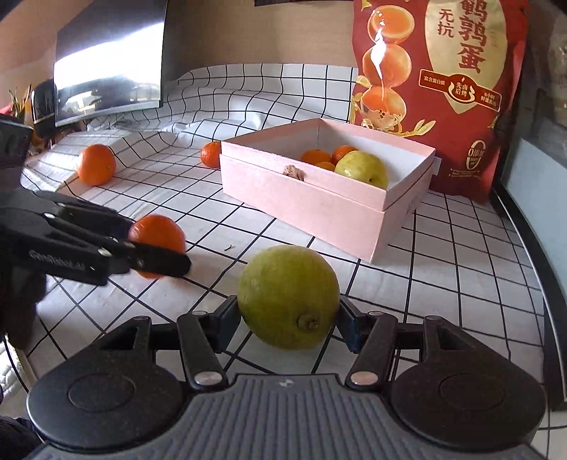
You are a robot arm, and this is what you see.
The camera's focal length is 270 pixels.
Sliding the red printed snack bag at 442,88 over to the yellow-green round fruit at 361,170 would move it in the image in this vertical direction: down.
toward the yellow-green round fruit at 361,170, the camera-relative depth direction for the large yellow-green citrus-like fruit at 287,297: farther
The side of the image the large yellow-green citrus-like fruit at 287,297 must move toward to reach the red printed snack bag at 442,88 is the right.
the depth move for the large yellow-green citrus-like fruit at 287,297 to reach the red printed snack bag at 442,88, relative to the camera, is farther
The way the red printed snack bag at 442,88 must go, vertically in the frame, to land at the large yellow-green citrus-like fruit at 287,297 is down.
